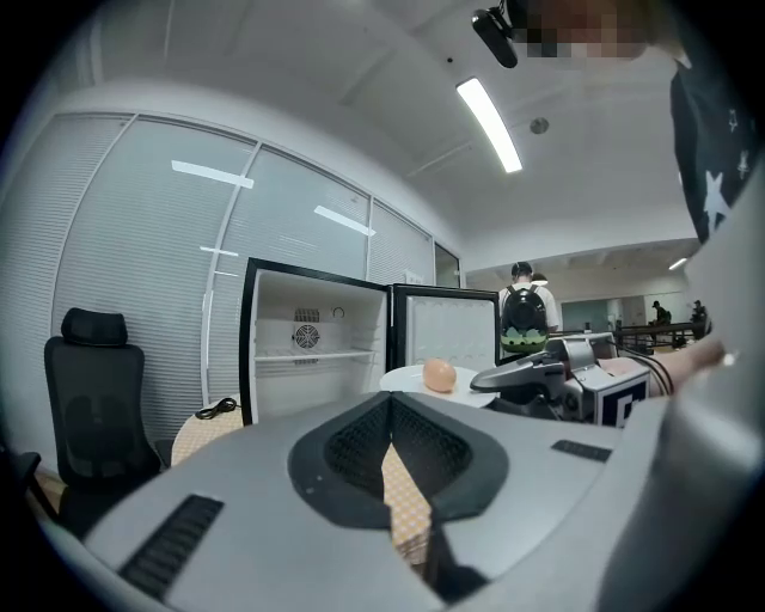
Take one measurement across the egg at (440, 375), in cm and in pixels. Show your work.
Actual size ~ 4.2 cm
Opposite edges: (423, 375), (456, 375)
Size in pixels = 456 - 423 = 33 px
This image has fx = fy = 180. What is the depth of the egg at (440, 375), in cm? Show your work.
Depth = focal length * actual size / size in pixels = 180 * 4.2 / 33 = 22.9 cm
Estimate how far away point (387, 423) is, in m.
0.099
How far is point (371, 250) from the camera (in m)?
1.585
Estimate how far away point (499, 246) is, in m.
2.658
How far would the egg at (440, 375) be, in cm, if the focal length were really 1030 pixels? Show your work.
Depth = focal length * actual size / size in pixels = 1030 * 4.2 / 33 = 131.1 cm
